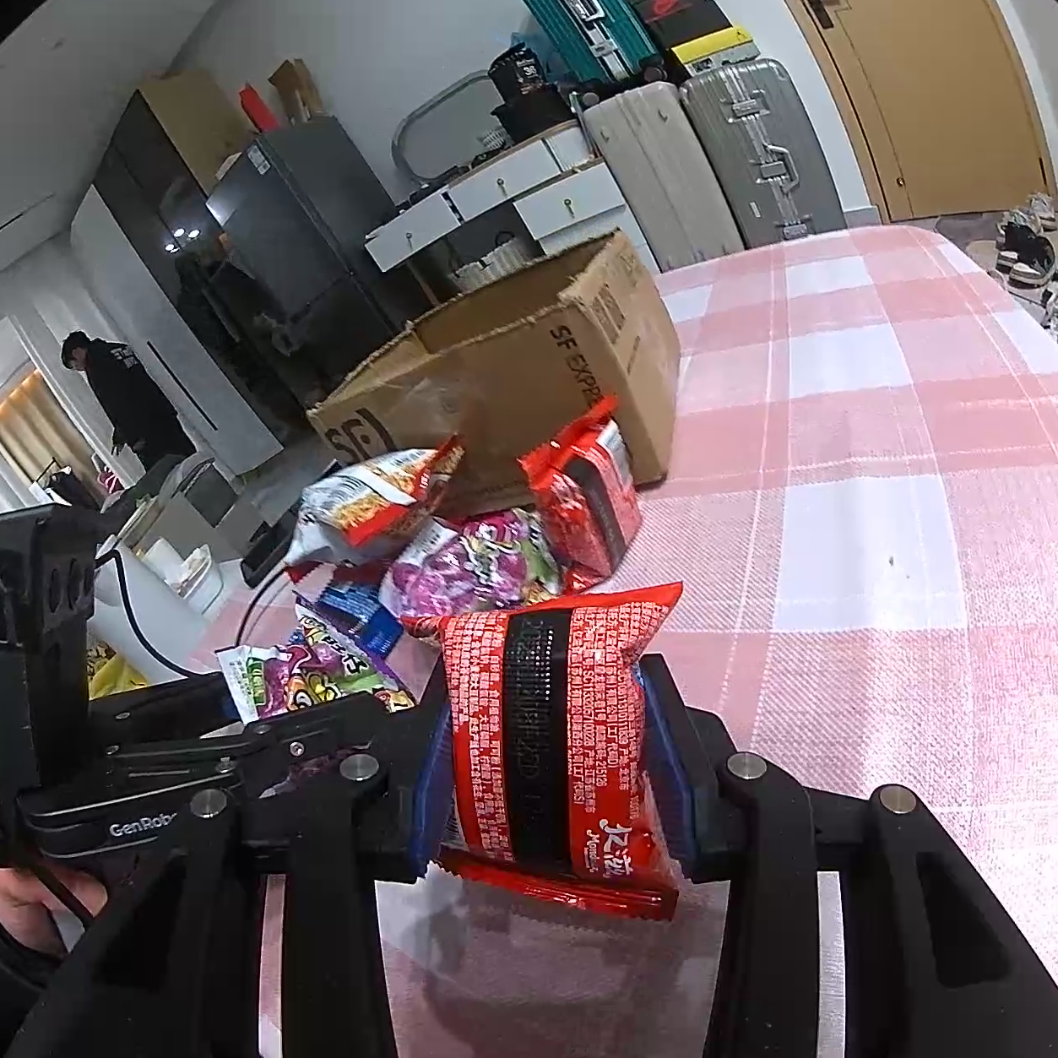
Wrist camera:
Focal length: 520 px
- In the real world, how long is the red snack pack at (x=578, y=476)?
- 2.6 in
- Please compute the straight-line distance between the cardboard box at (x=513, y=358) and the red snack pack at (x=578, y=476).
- 2.6 in
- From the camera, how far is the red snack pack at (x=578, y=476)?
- 8.0 in
